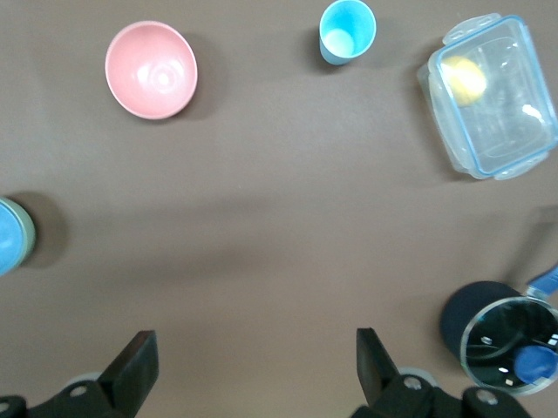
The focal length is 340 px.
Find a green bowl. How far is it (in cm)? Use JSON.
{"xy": [31, 237], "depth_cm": 56.6}
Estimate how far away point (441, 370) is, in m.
0.640
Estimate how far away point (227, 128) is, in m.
0.560
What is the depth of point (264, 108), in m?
0.556
